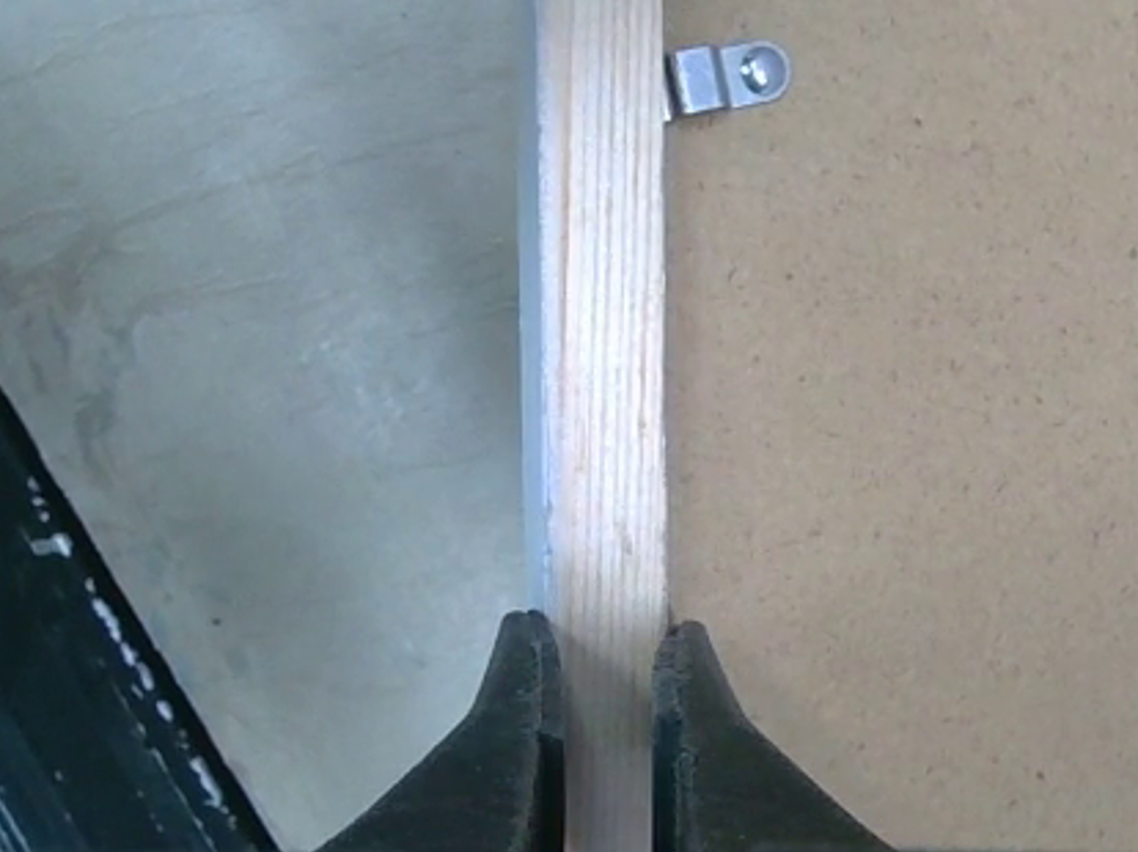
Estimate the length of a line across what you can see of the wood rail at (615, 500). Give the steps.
Real span ~ 1.5 cm
Endpoints: (529, 500), (666, 500)
Span in the image = 666 - 529 = 137 px
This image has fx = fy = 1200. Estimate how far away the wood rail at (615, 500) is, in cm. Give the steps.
Distance = focal length * real span / span in the image = 1200 * 1.5 / 137 = 13.1 cm
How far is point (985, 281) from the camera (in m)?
0.173
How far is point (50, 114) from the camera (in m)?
0.301
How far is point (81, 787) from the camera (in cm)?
32.0
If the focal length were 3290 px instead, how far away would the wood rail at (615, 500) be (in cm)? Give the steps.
Distance = focal length * real span / span in the image = 3290 * 1.5 / 137 = 36.0 cm
